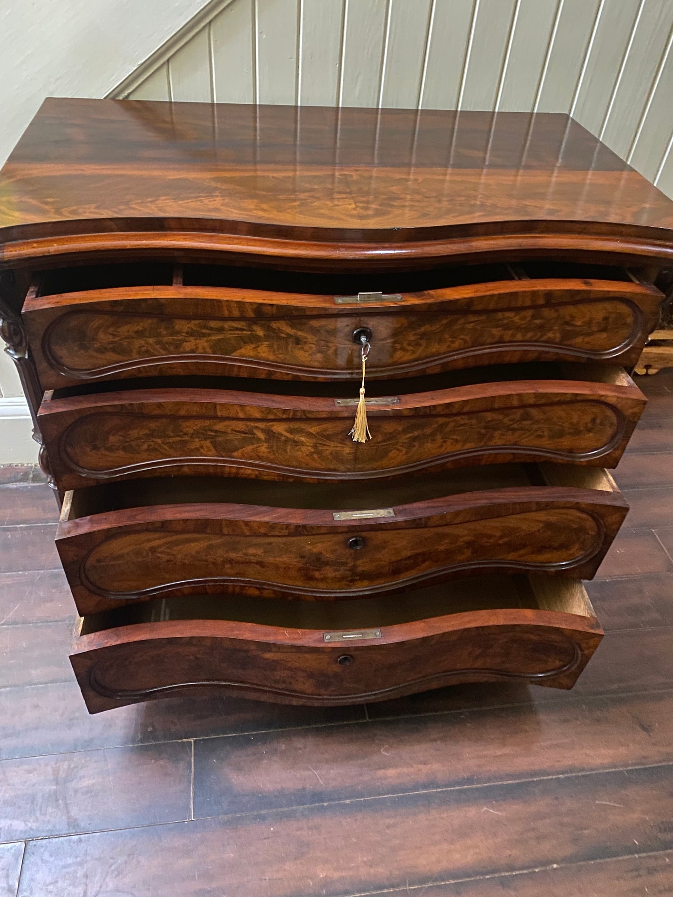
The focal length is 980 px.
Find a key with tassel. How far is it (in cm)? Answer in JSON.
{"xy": [362, 405], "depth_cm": 157.6}
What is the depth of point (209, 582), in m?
1.786
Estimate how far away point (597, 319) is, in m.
1.615
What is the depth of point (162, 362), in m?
1.553
